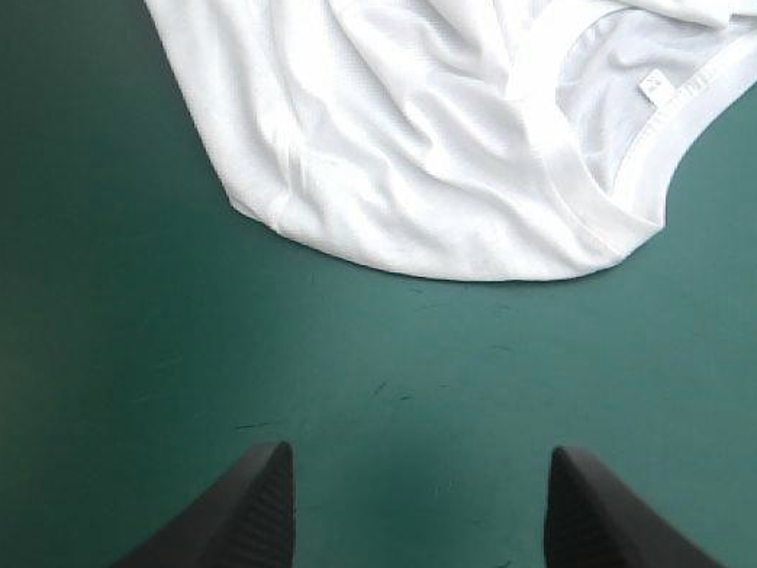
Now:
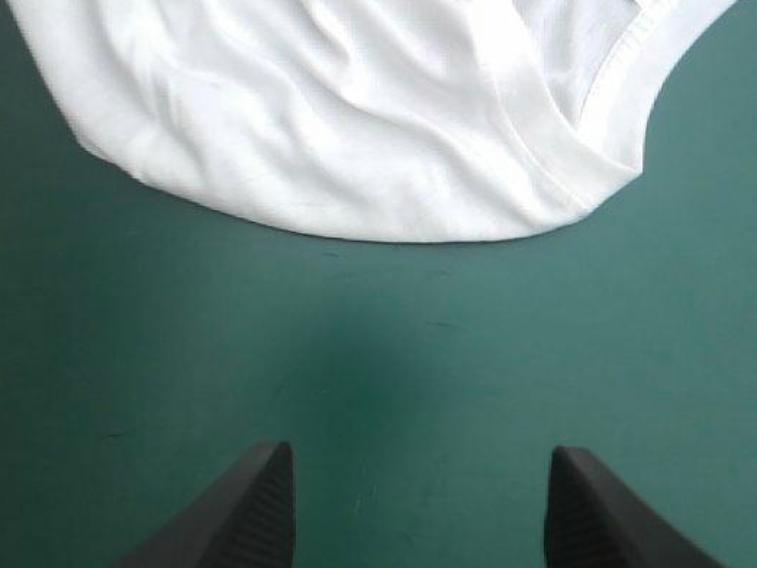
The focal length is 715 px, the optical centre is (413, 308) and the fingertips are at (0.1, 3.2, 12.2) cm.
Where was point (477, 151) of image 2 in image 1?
[531, 211]
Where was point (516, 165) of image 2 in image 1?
[562, 222]
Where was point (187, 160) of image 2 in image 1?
[312, 215]
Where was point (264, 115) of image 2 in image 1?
[368, 184]
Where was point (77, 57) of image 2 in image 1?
[235, 143]
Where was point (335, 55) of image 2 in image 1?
[422, 142]
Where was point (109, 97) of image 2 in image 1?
[256, 171]
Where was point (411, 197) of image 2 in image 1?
[479, 245]
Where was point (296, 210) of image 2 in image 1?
[391, 254]
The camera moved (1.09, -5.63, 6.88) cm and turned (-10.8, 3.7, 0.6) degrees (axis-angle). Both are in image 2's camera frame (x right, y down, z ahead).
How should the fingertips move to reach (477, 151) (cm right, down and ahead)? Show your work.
Same point in image 1: (531, 211)
Lens distortion: small
Without the rotation = (531, 211) rotated by (10.8, -3.7, -0.6) degrees = (486, 69)
Parallax in y = 69 - 151 = -82 px
Pixels from centre = 69 - 308 = -239 px
Depth = (focal length · move down - pixels from centre · move ahead) / parallax = (715 · (-5.63) - (-239) · 6.88) / (-82) = (-4025.45 - (-1644.32)) / (-82) = -2381.13 / (-82) = 29.0 cm
Right of the camera = (x - centre x) · depth / focal length = (477 - 413) · 29.0 / 715 = 2.6 cm
Down from the camera = (y - centre y) · depth / focal length = (151 - 308) · 29.0 / 715 = -6.4 cm
Offset = (right, down, depth) - fingertips = (2.6, -6.4, 29.0) - (0.1, 3.2, 12.2) = (2.5, -9.6, 16.8) cm
Would the fingertips close on that exact spot? no
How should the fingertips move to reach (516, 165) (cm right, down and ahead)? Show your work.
Same point in image 1: (562, 222)
Lens distortion: small
Without the rotation = (562, 222) rotated by (10.8, -3.7, -0.6) degrees = (518, 81)
Parallax in y = 81 - 165 = -84 px
Pixels from centre = 81 - 308 = -227 px
Depth = (focal length · move down - pixels from centre · move ahead) / parallax = (715 · (-5.63) - (-227) · 6.88) / (-84) = (-4025.45 - (-1561.76)) / (-84) = -2463.69 / (-84) = 29.3 cm
Right of the camera = (x - centre x) · depth / focal length = (516 - 413) · 29.3 / 715 = 4.2 cm
Down from the camera = (y - centre y) · depth / focal length = (165 - 308) · 29.3 / 715 = -5.9 cm
Offset = (right, down, depth) - fingertips = (4.2, -5.9, 29.3) - (0.1, 3.2, 12.2) = (4.1, -9.1, 17.1) cm
Would the fingertips close on that exact spot? no
